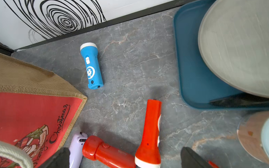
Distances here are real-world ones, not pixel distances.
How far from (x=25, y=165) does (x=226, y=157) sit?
0.336 m

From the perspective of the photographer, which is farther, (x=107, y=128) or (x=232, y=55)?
(x=107, y=128)

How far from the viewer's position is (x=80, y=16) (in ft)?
1.261

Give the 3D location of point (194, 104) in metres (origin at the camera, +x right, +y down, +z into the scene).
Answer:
(0.114, 0.037, 0.234)

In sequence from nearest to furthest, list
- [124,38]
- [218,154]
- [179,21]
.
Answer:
[218,154]
[179,21]
[124,38]

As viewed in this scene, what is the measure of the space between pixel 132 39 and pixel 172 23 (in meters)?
0.103

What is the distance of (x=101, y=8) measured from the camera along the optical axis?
0.357 m

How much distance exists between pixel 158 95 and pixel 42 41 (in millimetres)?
560

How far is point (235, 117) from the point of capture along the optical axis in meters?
0.215

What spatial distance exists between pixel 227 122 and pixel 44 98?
0.349 metres

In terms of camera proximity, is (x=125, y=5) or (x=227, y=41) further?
(x=125, y=5)

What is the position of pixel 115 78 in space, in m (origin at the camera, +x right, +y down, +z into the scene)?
(-0.054, -0.012, 0.309)

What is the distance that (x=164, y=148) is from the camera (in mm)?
238

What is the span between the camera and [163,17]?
303 mm

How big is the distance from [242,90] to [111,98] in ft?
0.838

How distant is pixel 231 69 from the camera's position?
21.9cm

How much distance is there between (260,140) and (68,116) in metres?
0.365

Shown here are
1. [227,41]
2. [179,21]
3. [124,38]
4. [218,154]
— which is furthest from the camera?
[124,38]

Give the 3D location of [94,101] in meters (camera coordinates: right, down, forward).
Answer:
(-0.113, 0.044, 0.315)

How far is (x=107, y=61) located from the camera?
33.0cm

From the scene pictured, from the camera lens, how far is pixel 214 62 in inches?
8.89

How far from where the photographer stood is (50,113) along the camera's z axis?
0.794ft

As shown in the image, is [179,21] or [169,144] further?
[179,21]
